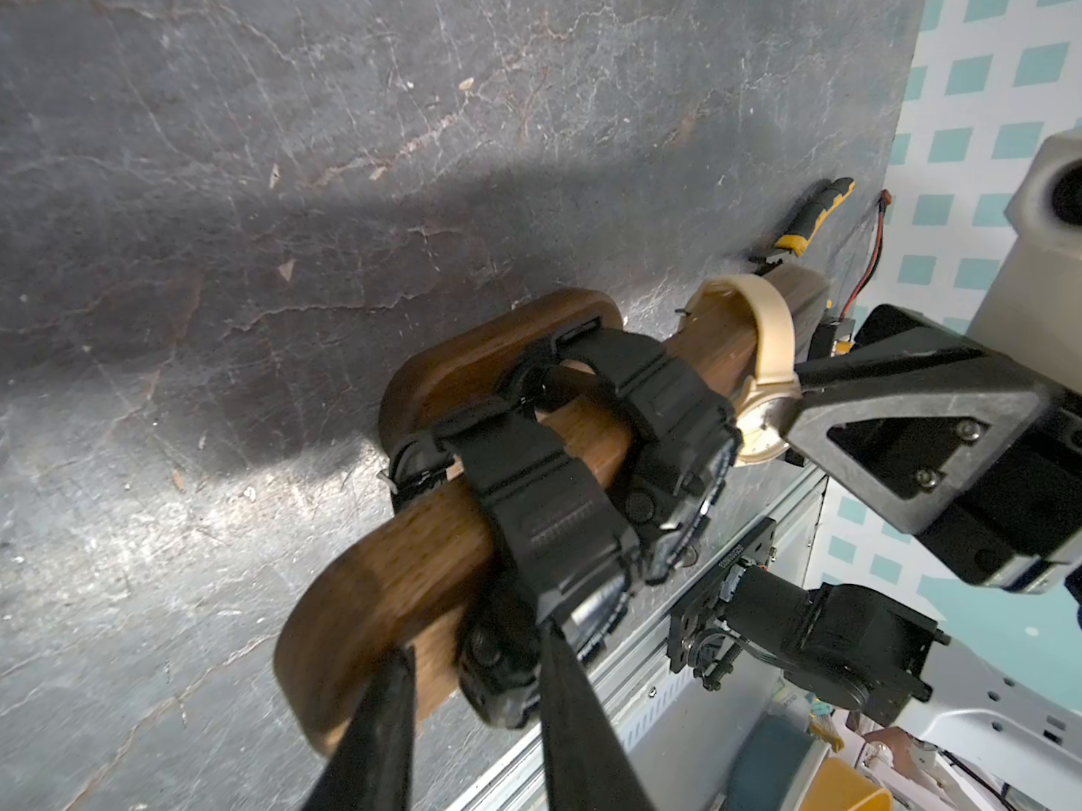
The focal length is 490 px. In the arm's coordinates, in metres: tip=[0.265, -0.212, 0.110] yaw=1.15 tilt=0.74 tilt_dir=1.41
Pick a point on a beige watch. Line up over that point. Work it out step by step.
Beige watch: pixel (774, 338)
Spot straight below the gripper: (444, 645)
Error right in the image ≈ 0.145 m
Error up in the image ≈ 0.044 m
Image right, in the arm's axes = (cos(yaw), sin(yaw)) = (cos(1.15), sin(1.15)) = (0.408, 0.913)
Image up, in the arm's axes = (-sin(yaw), cos(yaw)) = (-0.913, 0.408)
Move = error right * image right + error up * image up = 0.145 * (0.408, 0.913) + 0.044 * (-0.913, 0.408) = (0.019, 0.150) m
Target = tip + move = (0.265, -0.212) + (0.019, 0.150) = (0.284, -0.062) m
Length of the move = sqrt(0.019^2 + 0.150^2) = 0.151 m
Lined up to begin with (within 0.02 m)? 0.151 >= 0.02, so no
